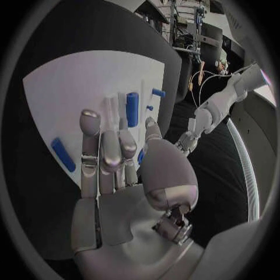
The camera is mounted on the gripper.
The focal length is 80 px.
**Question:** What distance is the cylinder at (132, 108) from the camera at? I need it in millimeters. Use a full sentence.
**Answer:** The camera sees the cylinder at (132, 108) at a depth of 155 mm.

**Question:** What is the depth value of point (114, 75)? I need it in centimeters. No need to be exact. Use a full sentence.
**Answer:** Point (114, 75) is at a depth of 12 cm.

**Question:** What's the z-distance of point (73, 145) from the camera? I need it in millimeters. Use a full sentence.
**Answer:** Seen from the camera, point (73, 145) lies at a depth of 104 mm.

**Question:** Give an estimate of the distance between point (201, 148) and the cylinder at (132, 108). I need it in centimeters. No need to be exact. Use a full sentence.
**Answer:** Point (201, 148) and the cylinder at (132, 108) are 147 cm apart.

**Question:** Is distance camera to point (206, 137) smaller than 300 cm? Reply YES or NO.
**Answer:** YES

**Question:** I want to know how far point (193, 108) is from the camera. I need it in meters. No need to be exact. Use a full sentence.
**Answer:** Point (193, 108) is at a depth of 2.14 m.

